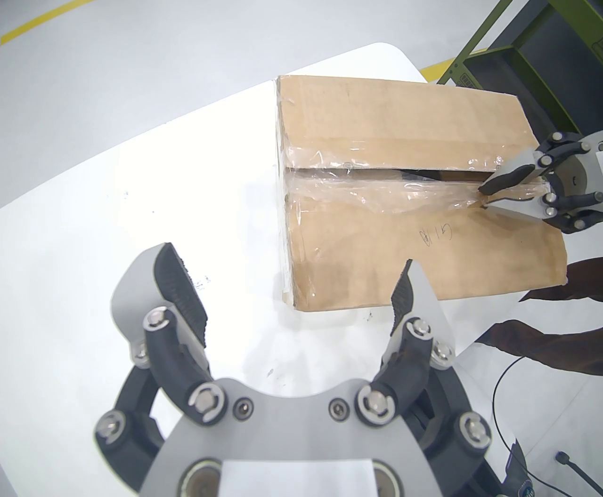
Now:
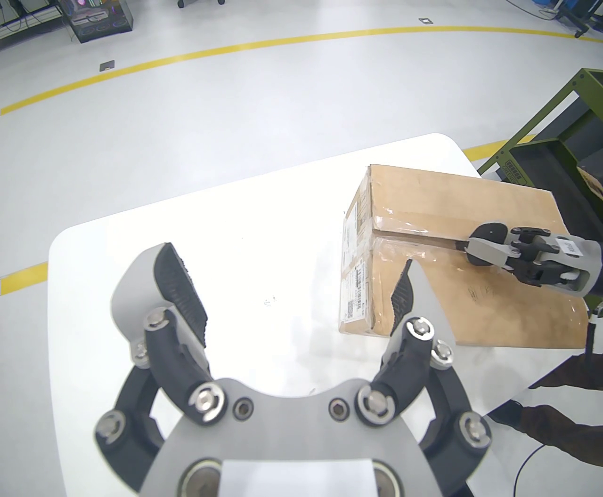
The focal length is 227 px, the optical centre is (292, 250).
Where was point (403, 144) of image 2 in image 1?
[339, 59]
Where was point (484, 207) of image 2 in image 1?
[435, 120]
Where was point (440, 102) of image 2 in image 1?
[388, 18]
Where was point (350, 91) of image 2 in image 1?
[285, 11]
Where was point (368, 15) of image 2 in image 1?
out of view
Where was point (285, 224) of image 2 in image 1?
[201, 181]
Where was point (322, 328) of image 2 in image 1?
[264, 300]
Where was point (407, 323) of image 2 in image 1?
on the gripper
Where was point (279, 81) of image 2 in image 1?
[197, 7]
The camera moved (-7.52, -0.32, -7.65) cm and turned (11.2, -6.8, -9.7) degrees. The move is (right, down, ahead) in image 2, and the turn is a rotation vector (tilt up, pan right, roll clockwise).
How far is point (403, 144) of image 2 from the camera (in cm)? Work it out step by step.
Same point in image 1: (339, 59)
Lens distortion: too large to triangulate
Estimated depth: about 56.3 cm
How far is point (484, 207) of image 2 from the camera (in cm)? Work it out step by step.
Same point in image 1: (435, 120)
Lens distortion: too large to triangulate
Estimated depth: about 31.0 cm
